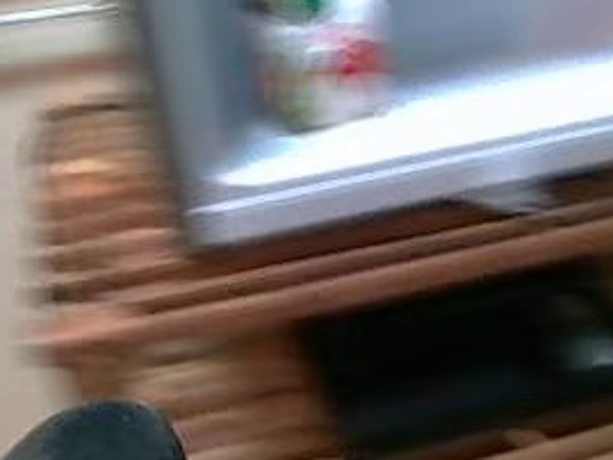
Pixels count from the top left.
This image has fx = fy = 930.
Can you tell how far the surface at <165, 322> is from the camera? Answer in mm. 495 millimetres
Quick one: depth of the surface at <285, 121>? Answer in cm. 60.6 centimetres
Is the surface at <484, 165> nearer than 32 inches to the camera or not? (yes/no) yes
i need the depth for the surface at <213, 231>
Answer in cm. 54.1 centimetres
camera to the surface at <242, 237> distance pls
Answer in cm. 54.8 centimetres
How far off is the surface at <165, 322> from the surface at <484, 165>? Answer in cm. 21.7 centimetres
